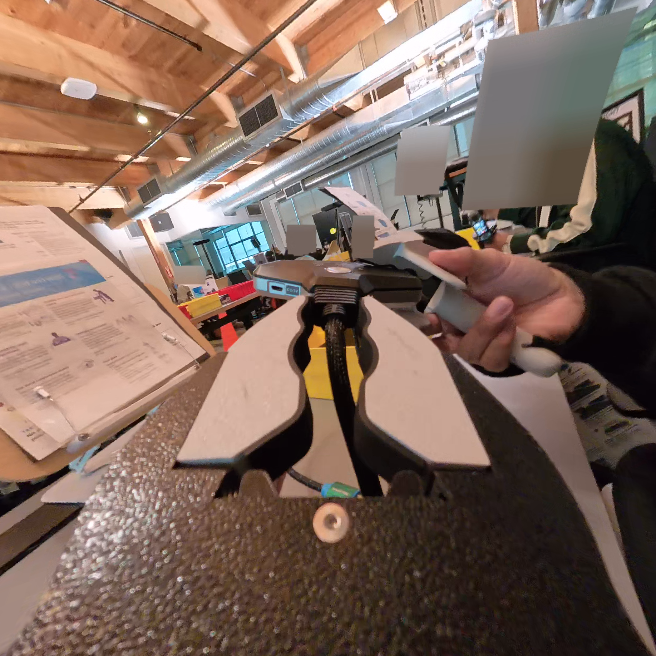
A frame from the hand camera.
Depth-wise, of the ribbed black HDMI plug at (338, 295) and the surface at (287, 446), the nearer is the surface at (287, 446).
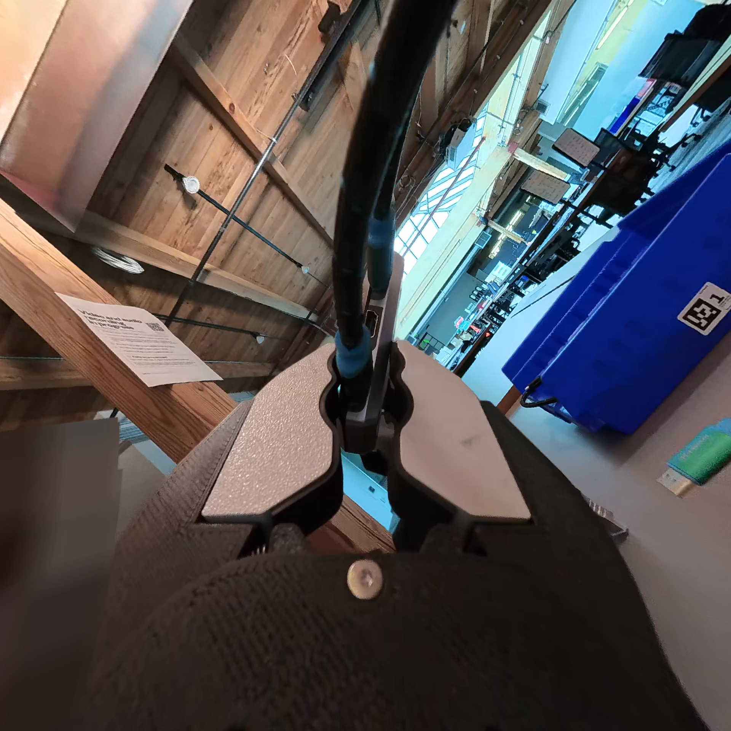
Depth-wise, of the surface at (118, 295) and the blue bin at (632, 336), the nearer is the blue bin at (632, 336).
